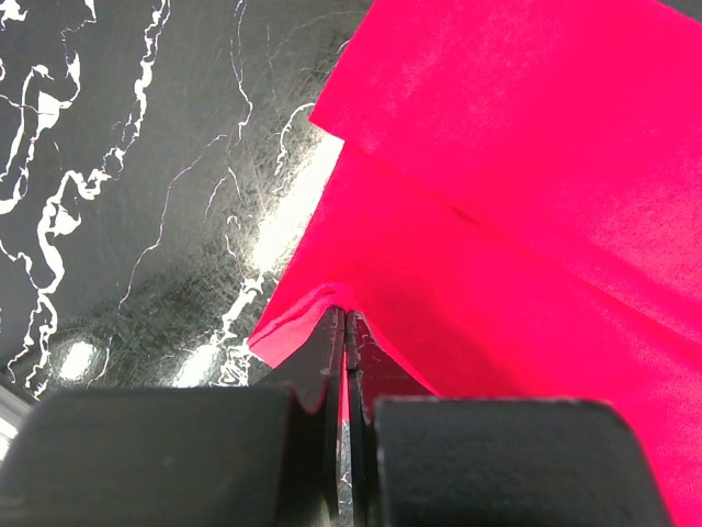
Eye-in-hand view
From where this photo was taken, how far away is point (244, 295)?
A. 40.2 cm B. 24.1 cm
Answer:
B
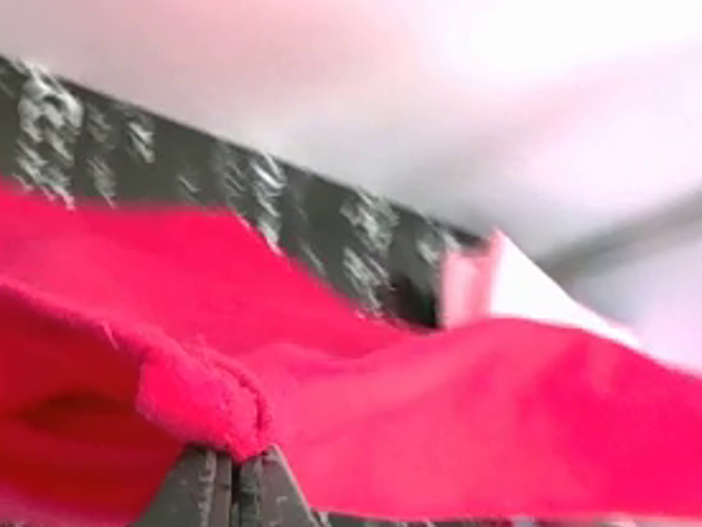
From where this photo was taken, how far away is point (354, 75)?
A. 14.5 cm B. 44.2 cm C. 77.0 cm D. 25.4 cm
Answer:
C
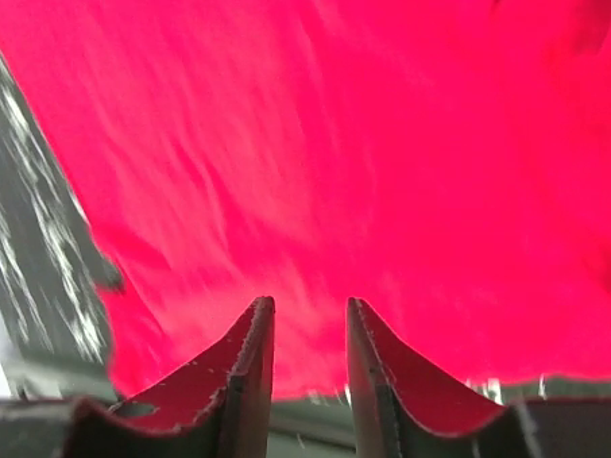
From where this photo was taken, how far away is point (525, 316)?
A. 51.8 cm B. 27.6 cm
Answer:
B
